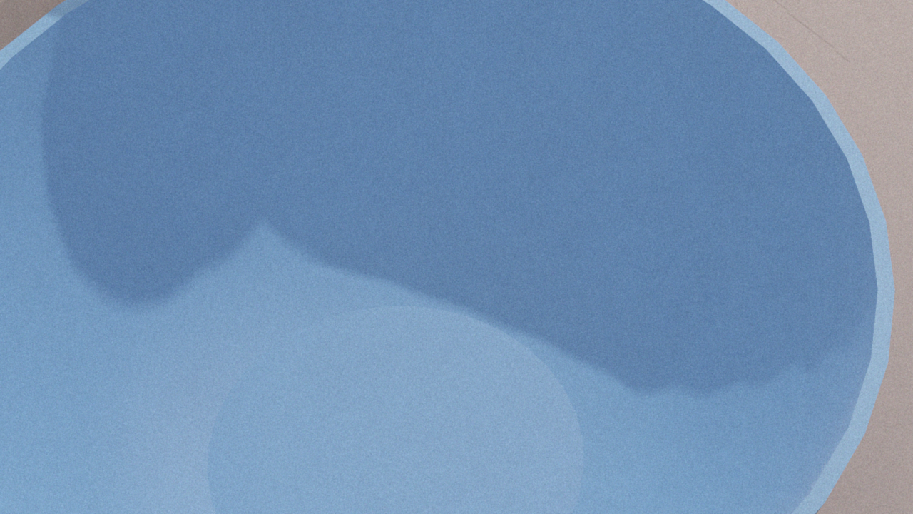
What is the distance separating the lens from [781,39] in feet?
1.991

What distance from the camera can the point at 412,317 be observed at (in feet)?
1.820

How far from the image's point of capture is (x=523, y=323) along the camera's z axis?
55.2 cm

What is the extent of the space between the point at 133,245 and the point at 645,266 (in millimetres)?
103

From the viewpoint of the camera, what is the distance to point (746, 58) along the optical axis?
1.708 ft

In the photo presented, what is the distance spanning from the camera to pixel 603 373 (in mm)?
543

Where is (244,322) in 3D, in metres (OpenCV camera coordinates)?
(-0.043, 0.013, 0.552)

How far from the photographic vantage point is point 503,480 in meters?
0.530

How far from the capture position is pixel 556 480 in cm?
52.9

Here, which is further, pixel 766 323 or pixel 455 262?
pixel 455 262

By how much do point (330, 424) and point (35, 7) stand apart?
0.456 ft

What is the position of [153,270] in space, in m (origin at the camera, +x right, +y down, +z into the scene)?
(-0.061, 0.003, 0.547)

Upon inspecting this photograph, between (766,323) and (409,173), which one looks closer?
(766,323)

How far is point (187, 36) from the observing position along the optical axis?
0.544 meters

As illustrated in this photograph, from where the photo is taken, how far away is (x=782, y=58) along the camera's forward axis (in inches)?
20.23

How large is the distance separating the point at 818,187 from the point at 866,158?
79 mm

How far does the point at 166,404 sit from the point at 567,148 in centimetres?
9.7

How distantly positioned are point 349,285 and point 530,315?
0.038 meters

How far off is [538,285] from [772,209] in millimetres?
57

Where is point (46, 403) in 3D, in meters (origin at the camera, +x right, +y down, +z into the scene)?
(-0.079, 0.028, 0.520)
